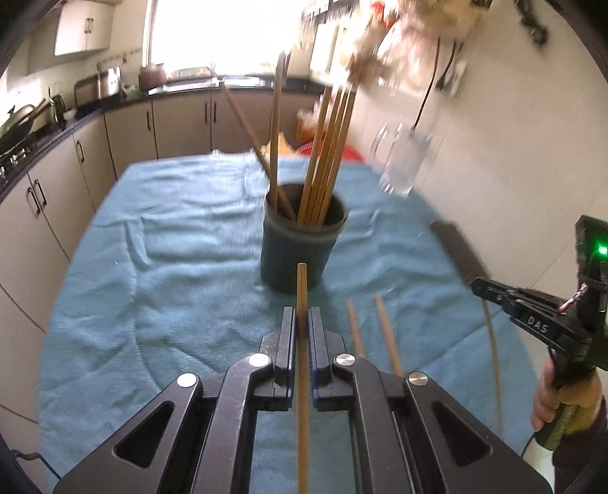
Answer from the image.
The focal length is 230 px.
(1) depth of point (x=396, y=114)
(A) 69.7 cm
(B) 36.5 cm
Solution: A
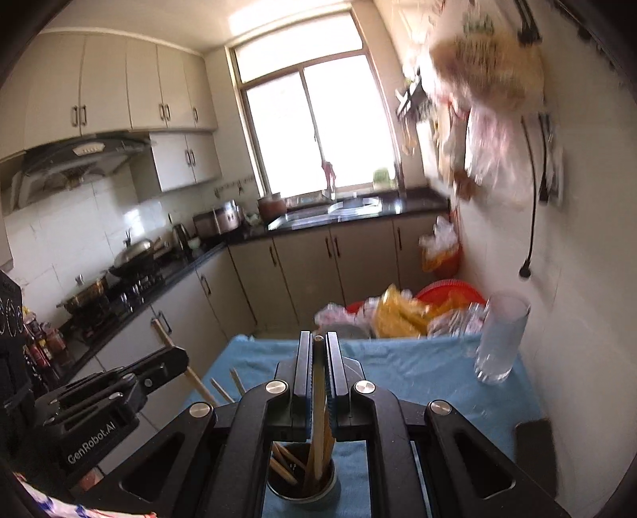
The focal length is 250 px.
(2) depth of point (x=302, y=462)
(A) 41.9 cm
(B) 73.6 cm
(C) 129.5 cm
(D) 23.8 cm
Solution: D
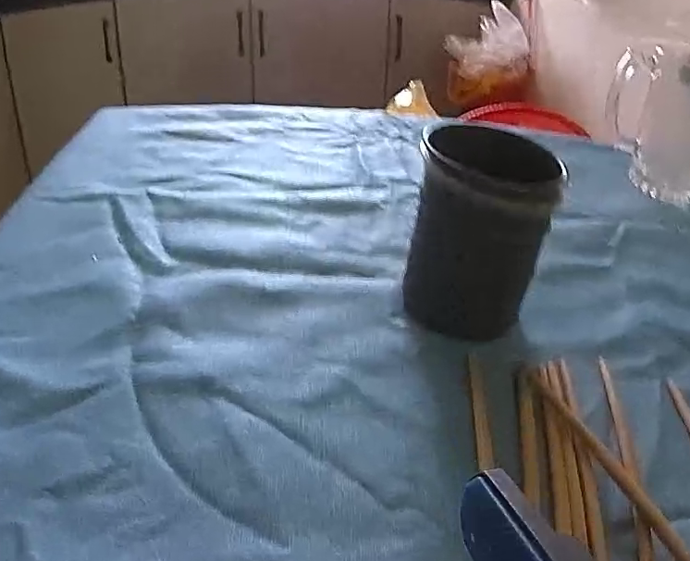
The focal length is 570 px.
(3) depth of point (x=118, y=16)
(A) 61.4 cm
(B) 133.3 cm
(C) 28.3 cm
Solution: B
